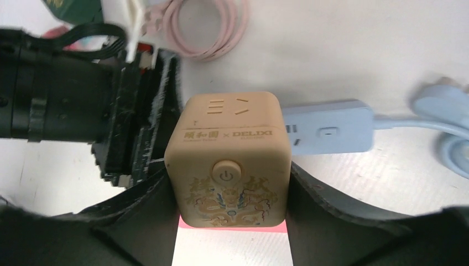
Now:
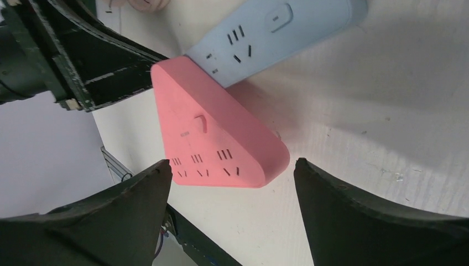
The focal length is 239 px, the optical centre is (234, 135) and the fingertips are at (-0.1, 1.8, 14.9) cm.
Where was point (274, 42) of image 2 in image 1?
[317, 144]
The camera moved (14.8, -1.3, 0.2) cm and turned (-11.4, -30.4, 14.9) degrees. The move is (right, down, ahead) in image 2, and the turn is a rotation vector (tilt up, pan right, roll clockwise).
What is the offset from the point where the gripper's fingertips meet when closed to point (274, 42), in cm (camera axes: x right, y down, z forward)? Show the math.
Same point in image 1: (317, 144)
Lens distortion: small
With the camera's turn undone = (317, 144) rotated by (11.4, 30.4, -14.9) degrees = (510, 33)
Shift in x = 510 - 274 = 236 px
Pixels from centre = 510 - 234 = 276 px
Depth = (focal length * move right - pixels from centre * move ahead) / shift = (239 * 14.8 - 276 * 0.2) / 236 = (3537.2 - 55.2) / 236 = 3482 / 236 = 14.8 cm
Right of the camera = (x - centre x) * depth / focal length = (274 - 234) * 14.8 / 239 = 2.5 cm
Down from the camera = (y - centre y) * depth / focal length = (42 - 135) * 14.8 / 239 = -5.8 cm
From the fingertips = (right, down, depth) - fingertips = (2.5, -5.8, 14.8) - (-0.1, 1.8, 14.9) = (2.6, -7.6, -0.1) cm
Is that point where the fingertips would close? no
